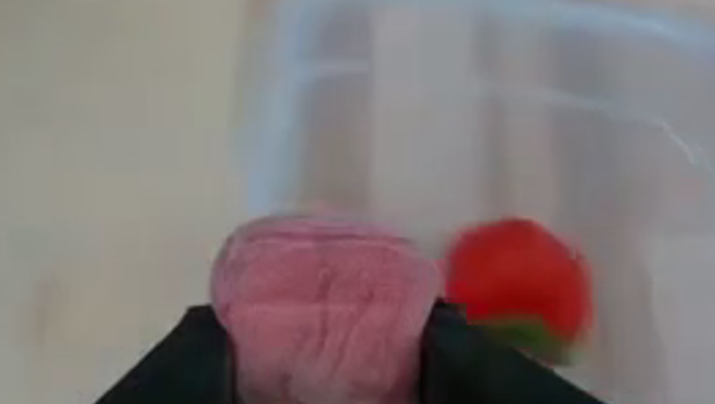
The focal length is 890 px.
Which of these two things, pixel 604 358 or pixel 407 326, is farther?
pixel 604 358

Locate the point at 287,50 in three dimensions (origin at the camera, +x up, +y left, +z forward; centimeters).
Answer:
(4.9, 2.3, 28.2)

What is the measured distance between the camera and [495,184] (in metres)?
0.278

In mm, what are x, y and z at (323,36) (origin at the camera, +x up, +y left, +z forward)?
(54, 12, 288)

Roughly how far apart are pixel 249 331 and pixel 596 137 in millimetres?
224

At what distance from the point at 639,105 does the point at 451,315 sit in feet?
0.731

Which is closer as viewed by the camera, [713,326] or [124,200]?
[124,200]

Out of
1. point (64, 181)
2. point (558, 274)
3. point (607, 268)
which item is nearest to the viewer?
point (558, 274)

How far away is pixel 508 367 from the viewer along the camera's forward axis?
89mm

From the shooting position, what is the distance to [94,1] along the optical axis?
27.2 cm

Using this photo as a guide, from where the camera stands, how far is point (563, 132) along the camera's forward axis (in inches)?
11.60

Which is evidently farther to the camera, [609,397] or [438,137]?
[438,137]

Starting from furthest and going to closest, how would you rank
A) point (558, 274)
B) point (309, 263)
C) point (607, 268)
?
point (607, 268) > point (558, 274) > point (309, 263)

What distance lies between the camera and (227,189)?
0.253 m

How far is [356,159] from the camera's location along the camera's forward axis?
0.269 meters

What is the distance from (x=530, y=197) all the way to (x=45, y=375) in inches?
5.98

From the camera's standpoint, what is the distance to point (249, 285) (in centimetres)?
9.4

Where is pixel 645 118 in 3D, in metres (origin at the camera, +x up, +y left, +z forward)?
(0.028, -0.093, 0.305)

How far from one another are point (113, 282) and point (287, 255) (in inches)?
5.85

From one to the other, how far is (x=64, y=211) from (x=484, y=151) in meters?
0.130

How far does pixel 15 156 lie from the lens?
0.240 meters

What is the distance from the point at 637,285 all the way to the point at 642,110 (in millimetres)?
65

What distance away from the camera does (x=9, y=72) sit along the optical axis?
252mm
